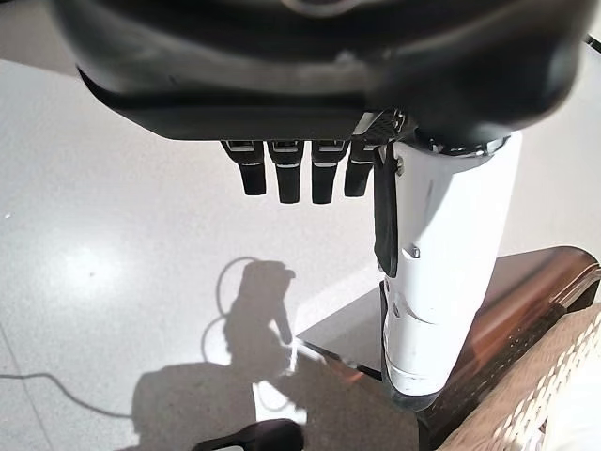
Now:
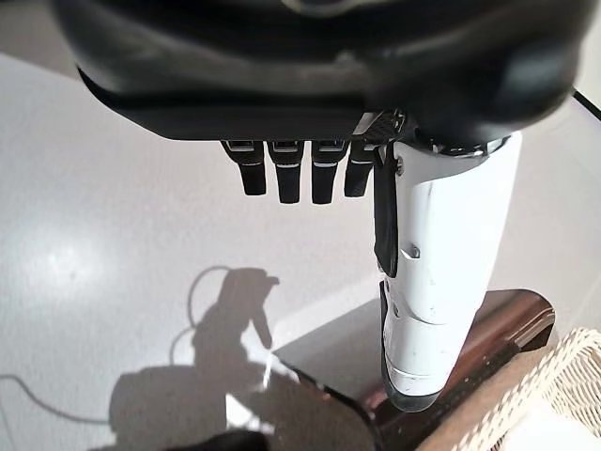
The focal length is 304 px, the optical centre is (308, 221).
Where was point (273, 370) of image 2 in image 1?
[299, 354]
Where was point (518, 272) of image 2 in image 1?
[547, 238]
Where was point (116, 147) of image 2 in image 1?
[122, 143]
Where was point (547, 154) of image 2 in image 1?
[569, 111]
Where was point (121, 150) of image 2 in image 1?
[127, 146]
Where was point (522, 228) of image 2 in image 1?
[548, 191]
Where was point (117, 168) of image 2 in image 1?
[125, 164]
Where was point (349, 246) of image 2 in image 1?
[367, 224]
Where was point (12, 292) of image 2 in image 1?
[34, 295]
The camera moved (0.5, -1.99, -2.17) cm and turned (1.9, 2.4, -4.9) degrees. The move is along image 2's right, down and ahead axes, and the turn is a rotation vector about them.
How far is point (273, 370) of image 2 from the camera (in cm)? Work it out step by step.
In image 1: (299, 354)
Lens distortion: small
With the camera's turn undone = (299, 354) rotated by (-1.9, -2.4, 4.9) degrees = (274, 365)
Shift in y = 365 − 370 = -5 px, too small to triangulate
Depth ≈ 58.7 cm
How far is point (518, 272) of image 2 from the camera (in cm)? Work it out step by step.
In image 1: (547, 238)
Lens distortion: small
With the camera's turn undone = (547, 238) rotated by (-1.9, -2.4, 4.9) degrees = (525, 267)
Shift in x = 525 − 518 = 7 px, too small to triangulate
Depth ≈ 84.2 cm
